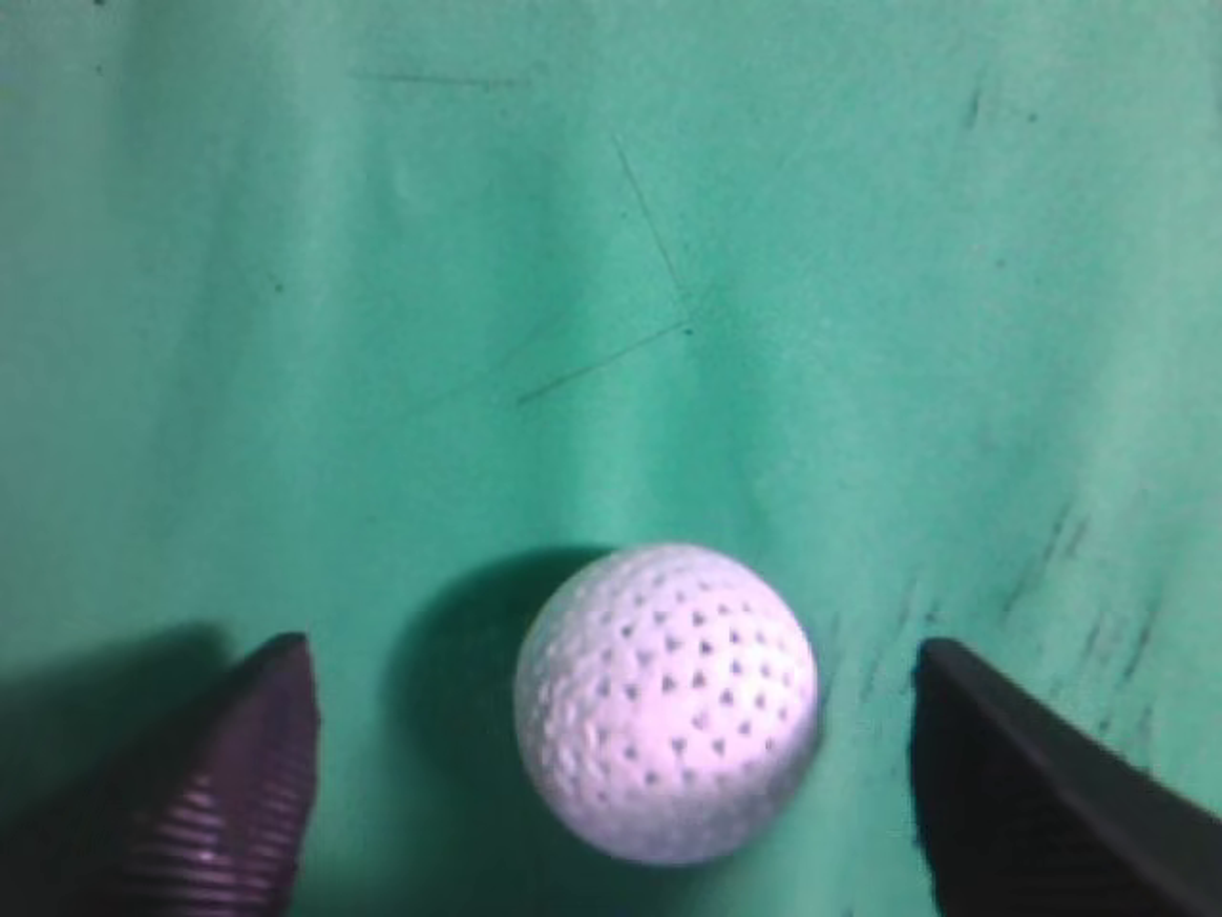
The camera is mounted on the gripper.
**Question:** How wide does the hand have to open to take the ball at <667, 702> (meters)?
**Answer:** Close to 0.039 meters.

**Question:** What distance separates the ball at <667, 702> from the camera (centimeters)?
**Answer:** I'd estimate 11.1 centimeters.

